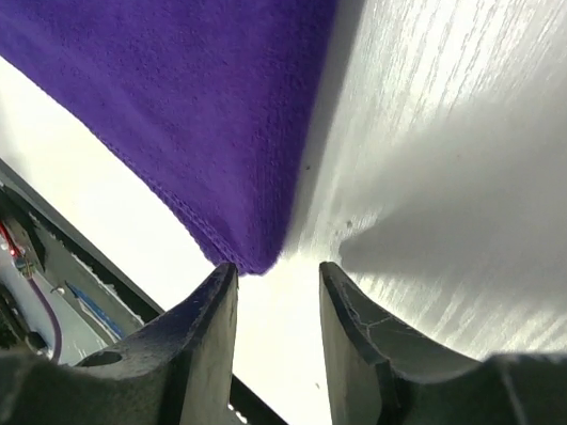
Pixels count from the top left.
the spot at pixel (x=477, y=200) camera range: 10.5 centimetres
nearest pick (the spot at pixel (x=231, y=112), the spot at pixel (x=138, y=284)): the spot at pixel (x=231, y=112)
the spot at pixel (x=406, y=175) distance from viewpoint: 11.5 centimetres
depth at the spot at pixel (x=491, y=179): 10.0 centimetres
3D distance between the spot at pixel (x=406, y=175) and the spot at pixel (x=477, y=200): 1.8 centimetres
